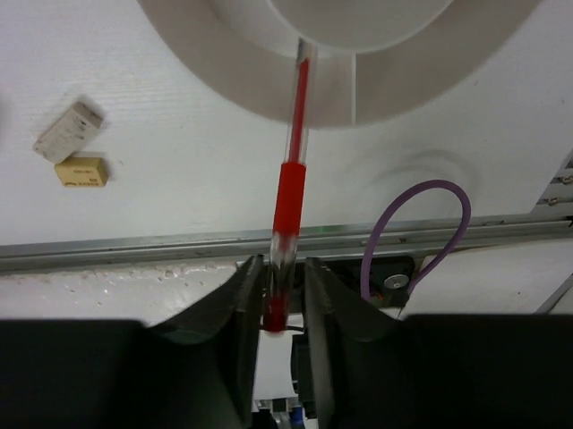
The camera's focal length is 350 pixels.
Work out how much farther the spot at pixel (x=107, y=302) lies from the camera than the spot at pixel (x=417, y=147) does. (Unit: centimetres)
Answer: 15.9 cm.
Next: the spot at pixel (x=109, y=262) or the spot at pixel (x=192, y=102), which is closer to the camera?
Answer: The spot at pixel (x=192, y=102).
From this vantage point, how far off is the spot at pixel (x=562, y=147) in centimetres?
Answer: 28.5 cm.
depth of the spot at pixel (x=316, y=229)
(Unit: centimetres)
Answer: 35.3 cm.
